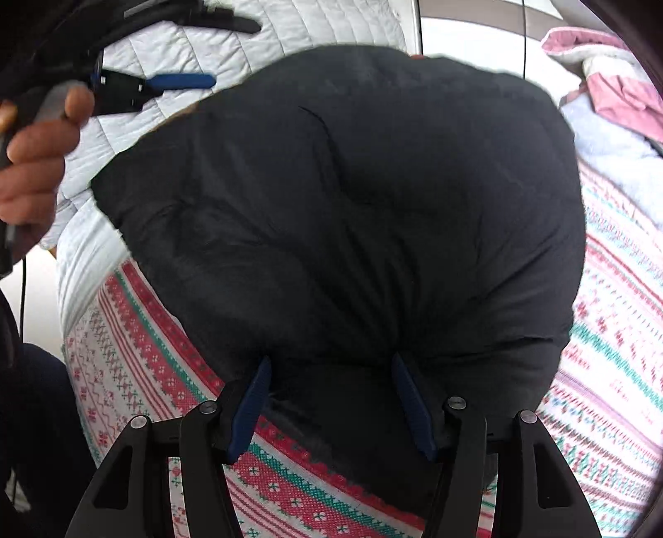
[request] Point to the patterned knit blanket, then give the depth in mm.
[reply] (x=137, y=355), 175 millimeters
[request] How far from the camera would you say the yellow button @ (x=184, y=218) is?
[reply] no yellow button in view
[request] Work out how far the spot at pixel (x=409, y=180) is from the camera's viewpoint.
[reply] about 112 millimeters
